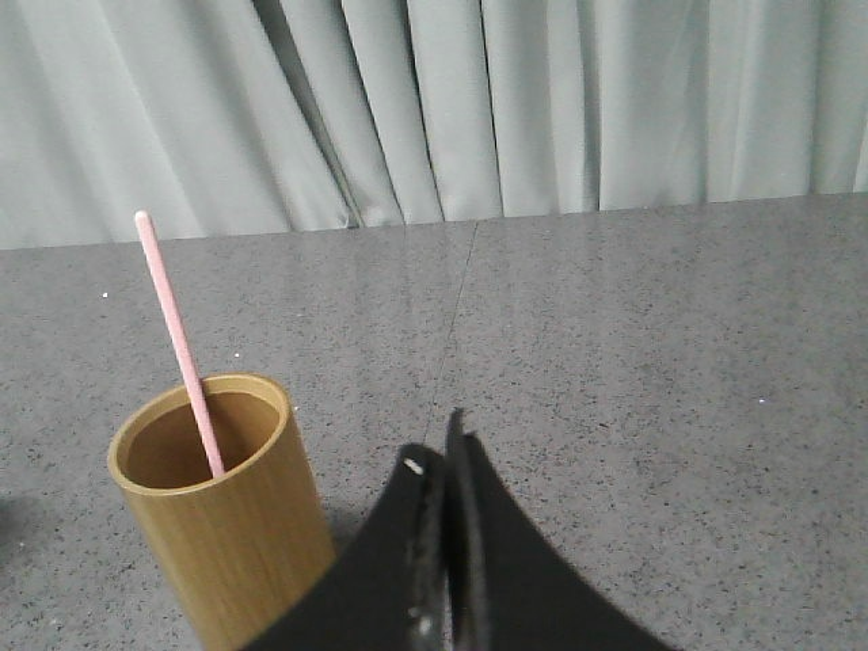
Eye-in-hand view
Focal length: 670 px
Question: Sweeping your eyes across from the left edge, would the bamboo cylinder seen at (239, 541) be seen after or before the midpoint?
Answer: Before.

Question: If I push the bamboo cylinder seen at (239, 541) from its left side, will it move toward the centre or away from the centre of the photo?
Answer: Toward the centre.

